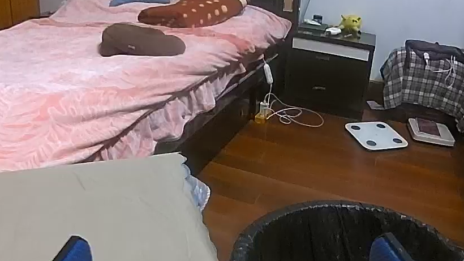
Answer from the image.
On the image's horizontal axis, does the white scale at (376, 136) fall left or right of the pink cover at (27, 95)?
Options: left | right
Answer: right
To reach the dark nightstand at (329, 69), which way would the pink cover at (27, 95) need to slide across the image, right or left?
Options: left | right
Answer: right
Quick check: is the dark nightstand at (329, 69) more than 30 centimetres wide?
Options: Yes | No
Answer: Yes
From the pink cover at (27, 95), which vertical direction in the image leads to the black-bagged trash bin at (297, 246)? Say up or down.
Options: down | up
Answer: down
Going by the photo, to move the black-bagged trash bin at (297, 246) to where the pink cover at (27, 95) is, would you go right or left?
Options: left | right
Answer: left
